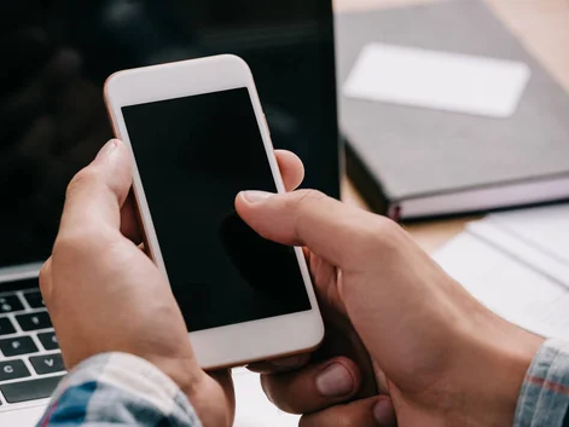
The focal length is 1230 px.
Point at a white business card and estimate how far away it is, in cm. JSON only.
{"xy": [437, 80], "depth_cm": 67.8}
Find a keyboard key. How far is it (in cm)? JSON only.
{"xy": [29, 390], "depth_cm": 51.7}
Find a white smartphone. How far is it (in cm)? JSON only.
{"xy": [201, 215], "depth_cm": 49.2}
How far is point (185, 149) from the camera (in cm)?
49.4
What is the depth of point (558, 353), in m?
0.448
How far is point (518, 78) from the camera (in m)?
0.679
